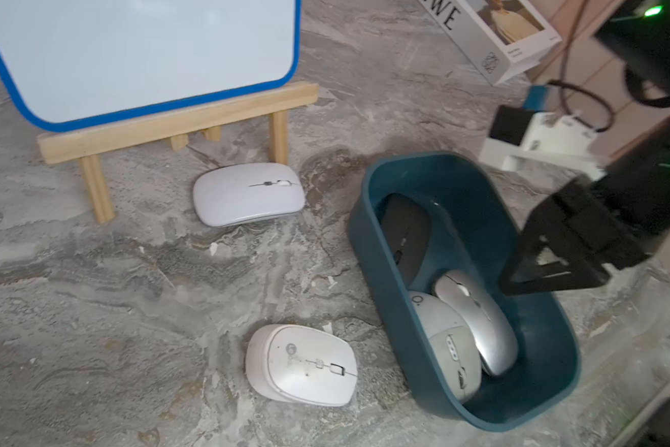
Reading the photo row by row from the bottom, which of the easel or the white mouse would you reach first?
Answer:
the white mouse
Which side of the easel, left or right from the camera's view, can a gripper come in from sideways with no risk of bumping the white mouse?
Answer:
left
Suppose a bug flipped the camera feed horizontally. Would the white mouse then show up to the right or left of the easel?
Answer:
left
Working up from the photo's lower edge, would the white mouse be met later than the easel?
Answer:
no
